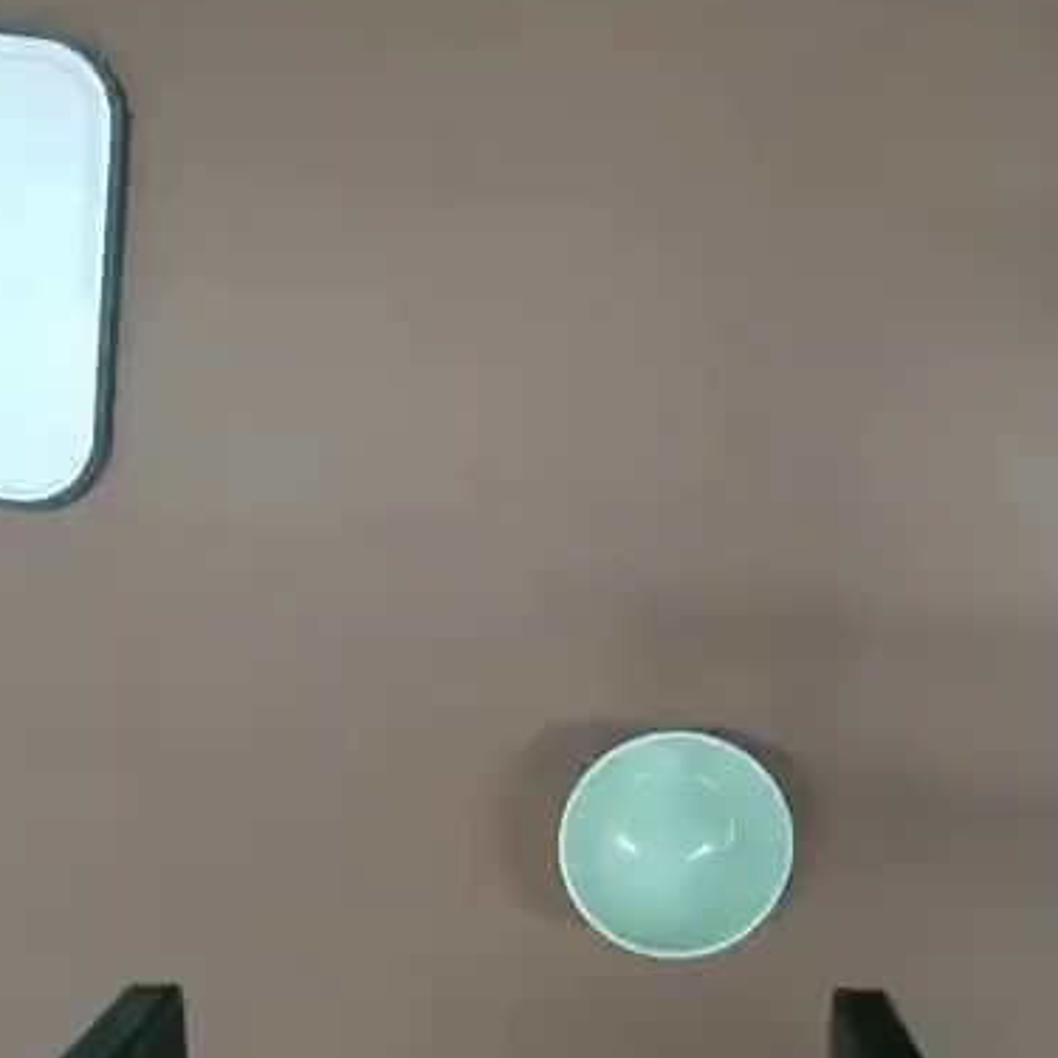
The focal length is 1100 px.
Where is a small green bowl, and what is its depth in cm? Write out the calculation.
Pixel: (675, 828)
Opposite edges: (560, 844), (791, 844)
Span in the image = 791 - 560 = 231 px
Actual span ≈ 12.1 cm
Distance from the camera = focal length · actual span / span in the image = 1100 · 12.1 / 231 = 57.6 cm
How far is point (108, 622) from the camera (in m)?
0.606
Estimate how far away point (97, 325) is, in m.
0.580
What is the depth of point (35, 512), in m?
0.599
